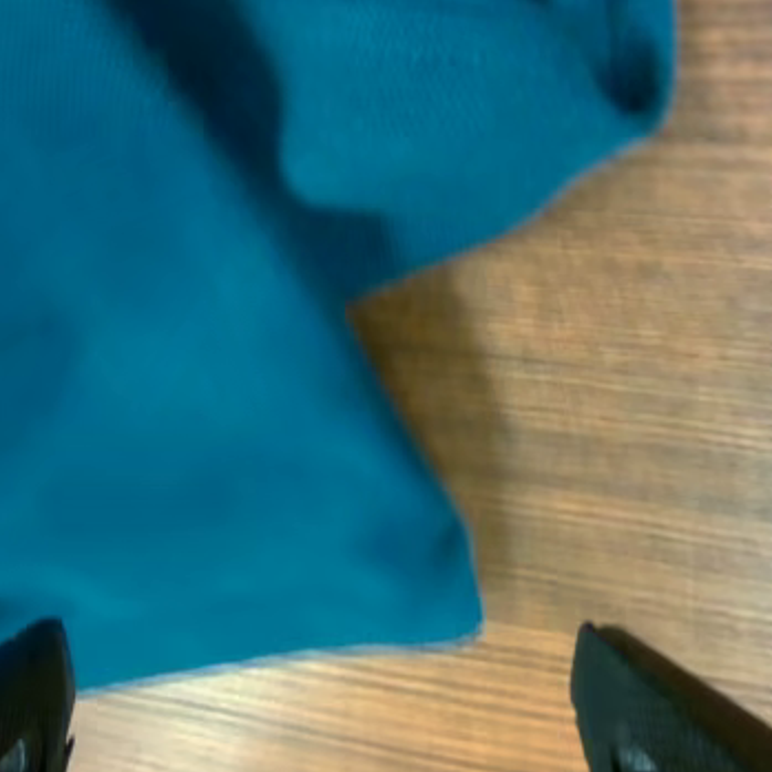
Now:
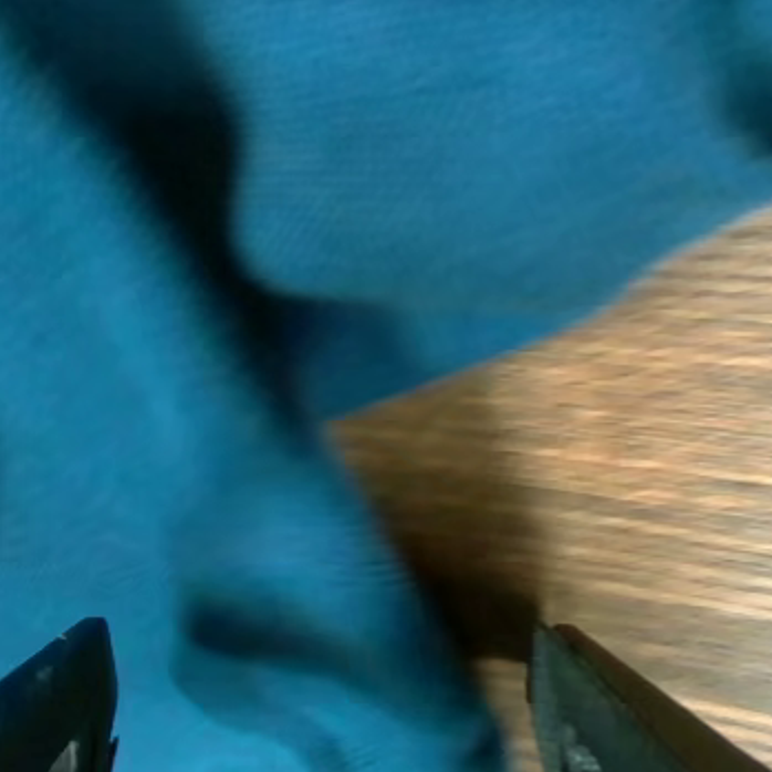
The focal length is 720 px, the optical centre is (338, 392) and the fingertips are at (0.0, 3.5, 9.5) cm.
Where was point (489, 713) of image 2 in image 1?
[454, 511]
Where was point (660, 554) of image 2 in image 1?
[574, 399]
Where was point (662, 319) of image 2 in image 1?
[573, 226]
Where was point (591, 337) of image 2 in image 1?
[525, 240]
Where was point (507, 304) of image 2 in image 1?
[469, 210]
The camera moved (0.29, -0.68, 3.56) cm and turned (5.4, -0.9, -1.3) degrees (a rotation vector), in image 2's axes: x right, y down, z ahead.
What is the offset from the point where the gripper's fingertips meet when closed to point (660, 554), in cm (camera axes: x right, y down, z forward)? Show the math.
In image 1: (574, 399)
Lens distortion: small
Corrected for the turn = (574, 399) rotated by (-5.4, 0.9, 1.3) degrees = (587, 473)
Disparity in y = 473 - 554 = -81 px
Pixels from centre = 473 - 392 = 81 px
Depth = (focal length · move down - pixels from centre · move ahead) / disparity = (720 · (-0.68) - 81 · 3.56) / (-81) = (-489.6 - 288.36) / (-81) = -777.96 / (-81) = 9.6 cm
Right of the camera = (x - centre x) · depth / focal length = (660 - 338) · 9.6 / 720 = 4.3 cm
Down from the camera = (y - centre y) · depth / focal length = (554 - 392) · 9.6 / 720 = 2.2 cm
From the fingertips = (right, down, depth) - fingertips = (4.3, 2.2, 9.6) - (0.0, 3.5, 9.5) = (4.3, -1.3, 0.1) cm
If I closed now, would that point be between the fingertips? maybe
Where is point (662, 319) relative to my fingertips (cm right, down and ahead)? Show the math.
In image 1: (573, 226)
Lens distortion: small
Corrected for the turn = (573, 226) rotated by (-5.4, 0.9, 1.3) degrees = (584, 301)
Disparity in x = 584 - 662 = -78 px
Pixels from centre = 584 - 338 = 246 px
Depth = (focal length · move right - pixels from centre · move ahead) / disparity = (720 · 0.29 - 246 · 3.56) / (-78) = (208.8 - 875.76) / (-78) = -666.96 / (-78) = 8.6 cm
Right of the camera = (x - centre x) · depth / focal length = (662 - 338) · 8.6 / 720 = 3.9 cm
Down from the camera = (y - centre y) · depth / focal length = (319 - 392) · 8.6 / 720 = -0.9 cm
From the fingertips = (right, down, depth) - fingertips = (3.9, -0.9, 8.6) - (0.0, 3.5, 9.5) = (3.9, -4.4, -0.9) cm
If I closed now, would that point be between the fingertips? no
